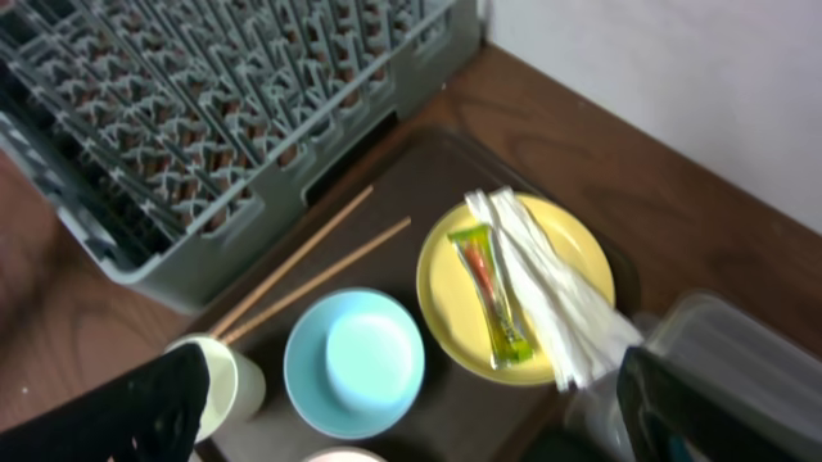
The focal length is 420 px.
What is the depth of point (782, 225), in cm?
42.7
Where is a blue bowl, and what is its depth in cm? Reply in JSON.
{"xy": [355, 354], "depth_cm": 39.9}
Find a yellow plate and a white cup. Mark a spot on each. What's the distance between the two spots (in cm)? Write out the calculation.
Yellow plate: at (446, 293), depth ≈ 41.6 cm
White cup: at (235, 395), depth ≈ 32.1 cm
Offset in the image plane ≈ 18.4 cm
Depth offset = 41.6 - 32.1 = 9.5 cm
Distance = √(offset in the image plane² + depth offset²) = √(18.4² + 9.5²) = 20.7 cm
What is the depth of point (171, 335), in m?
0.42
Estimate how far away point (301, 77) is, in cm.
51.4
